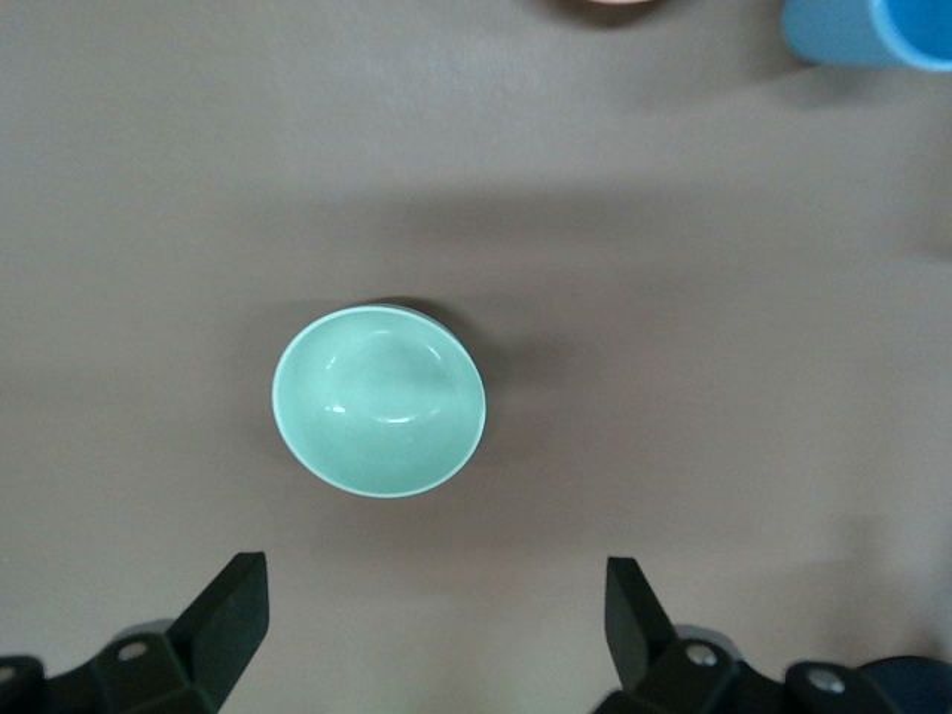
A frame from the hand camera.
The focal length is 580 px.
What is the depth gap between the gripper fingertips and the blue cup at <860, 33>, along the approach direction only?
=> Close to 11.8 centimeters.
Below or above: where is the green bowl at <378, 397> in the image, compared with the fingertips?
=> In the image, the green bowl at <378, 397> is above the fingertips.
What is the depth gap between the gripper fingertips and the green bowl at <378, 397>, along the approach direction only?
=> Close to 25.1 centimeters.
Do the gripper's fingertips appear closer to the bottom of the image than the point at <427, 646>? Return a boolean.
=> False.
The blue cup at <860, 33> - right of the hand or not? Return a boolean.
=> true
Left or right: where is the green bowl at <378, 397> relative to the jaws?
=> Pretty sure it's left.
